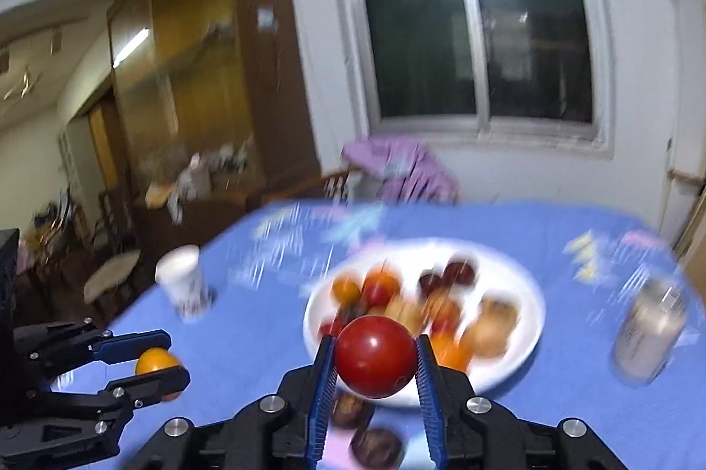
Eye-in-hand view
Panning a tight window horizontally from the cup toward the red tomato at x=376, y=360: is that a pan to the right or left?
right

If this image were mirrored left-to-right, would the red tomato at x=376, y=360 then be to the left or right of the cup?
left

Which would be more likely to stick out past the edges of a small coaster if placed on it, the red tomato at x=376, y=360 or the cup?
the cup

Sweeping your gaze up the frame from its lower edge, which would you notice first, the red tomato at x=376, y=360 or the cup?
the red tomato

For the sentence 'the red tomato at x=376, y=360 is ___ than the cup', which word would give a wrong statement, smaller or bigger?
bigger

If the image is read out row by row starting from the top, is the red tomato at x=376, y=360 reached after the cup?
yes

